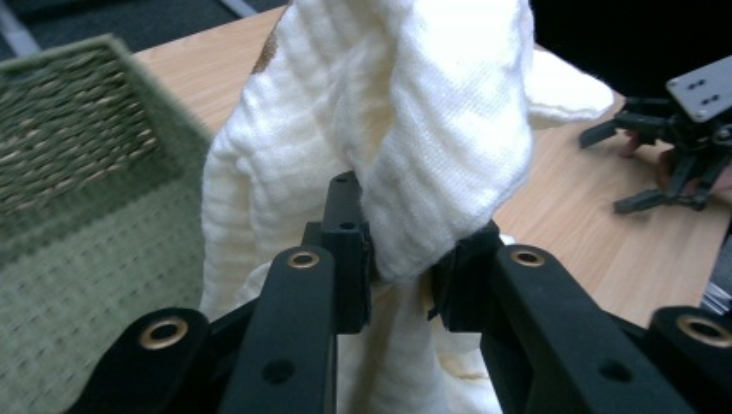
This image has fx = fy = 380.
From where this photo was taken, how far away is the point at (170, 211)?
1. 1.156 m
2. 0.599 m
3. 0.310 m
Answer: 3. 0.310 m
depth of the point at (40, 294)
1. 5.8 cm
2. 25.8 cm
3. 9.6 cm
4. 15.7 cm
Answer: 2. 25.8 cm
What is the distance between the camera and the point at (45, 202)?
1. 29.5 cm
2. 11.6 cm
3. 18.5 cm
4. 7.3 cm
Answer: 1. 29.5 cm
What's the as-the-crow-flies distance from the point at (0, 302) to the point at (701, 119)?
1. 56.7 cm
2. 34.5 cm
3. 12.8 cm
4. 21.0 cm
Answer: 1. 56.7 cm
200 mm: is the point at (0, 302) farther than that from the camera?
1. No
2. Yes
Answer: 2. Yes
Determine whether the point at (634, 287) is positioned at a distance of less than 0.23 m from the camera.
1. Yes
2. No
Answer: 2. No
